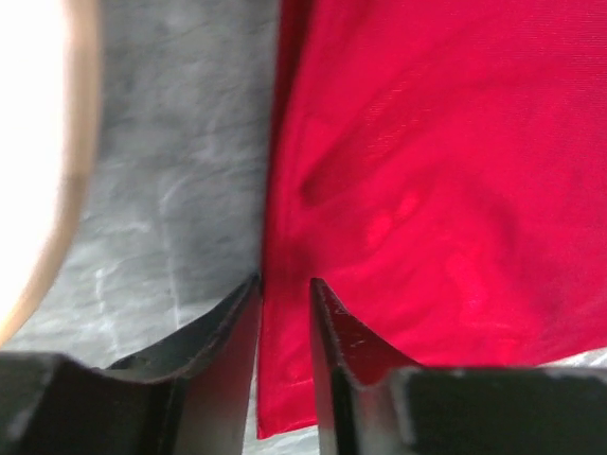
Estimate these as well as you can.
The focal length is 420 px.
Q1. What depth does the camera see the point at (360, 72) at?
A1. Roughly 111 millimeters from the viewpoint.

Q2. Estimate depth: the point at (385, 240).
A2. 155 millimeters, roughly.

Q3. In this picture, how far from the camera is the point at (406, 158)?
A3. I'd estimate 135 millimeters.

Q4. Where along the depth axis is the point at (374, 285), counting from the camera?
A4. Looks like 171 millimeters.

Q5. What's farther from the viewpoint: the point at (146, 189) or the point at (303, 351)?
A5. It would be the point at (303, 351).

